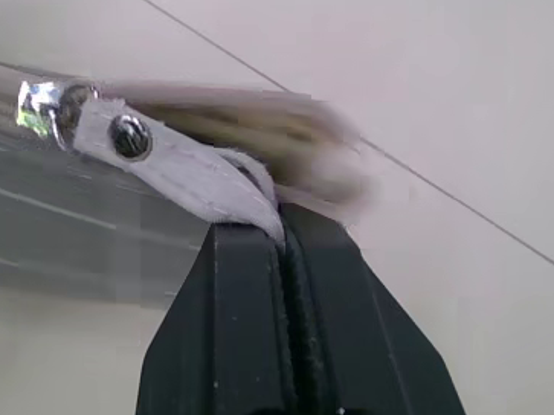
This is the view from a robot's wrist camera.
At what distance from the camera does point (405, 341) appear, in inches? about 2.7 inches
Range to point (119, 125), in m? about 0.089 metres
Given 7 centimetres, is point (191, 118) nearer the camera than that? no
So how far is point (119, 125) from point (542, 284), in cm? about 21.7 centimetres
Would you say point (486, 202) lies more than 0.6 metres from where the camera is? no
